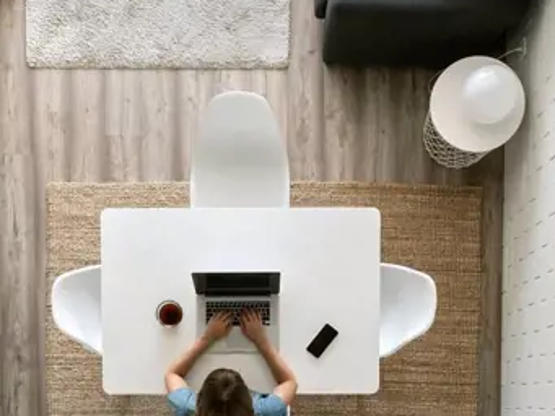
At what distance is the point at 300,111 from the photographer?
8.94 feet

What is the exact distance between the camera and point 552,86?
234cm

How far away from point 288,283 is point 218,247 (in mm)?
210

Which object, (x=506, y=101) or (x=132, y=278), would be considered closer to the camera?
(x=132, y=278)

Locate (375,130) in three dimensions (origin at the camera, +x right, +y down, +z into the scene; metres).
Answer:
(0.35, -0.27, 2.73)

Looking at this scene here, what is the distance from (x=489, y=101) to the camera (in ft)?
7.91

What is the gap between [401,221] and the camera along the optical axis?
2.68 meters

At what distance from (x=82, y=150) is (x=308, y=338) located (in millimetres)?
1151

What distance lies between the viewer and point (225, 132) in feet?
7.25

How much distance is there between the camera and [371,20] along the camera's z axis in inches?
93.6

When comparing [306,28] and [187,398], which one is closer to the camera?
[187,398]

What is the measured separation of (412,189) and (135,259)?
109 centimetres

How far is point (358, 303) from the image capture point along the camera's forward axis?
6.72ft

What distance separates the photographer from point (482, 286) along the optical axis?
8.91ft

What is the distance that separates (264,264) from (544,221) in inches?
36.4

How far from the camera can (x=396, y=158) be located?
2.72 metres

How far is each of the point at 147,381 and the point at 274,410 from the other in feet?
1.18

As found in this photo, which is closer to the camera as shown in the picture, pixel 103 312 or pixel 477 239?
pixel 103 312

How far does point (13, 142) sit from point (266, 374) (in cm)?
131

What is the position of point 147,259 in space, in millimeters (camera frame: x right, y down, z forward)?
(-350, 138, 2040)

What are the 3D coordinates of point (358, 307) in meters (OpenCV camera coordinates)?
(0.22, 0.27, 2.05)
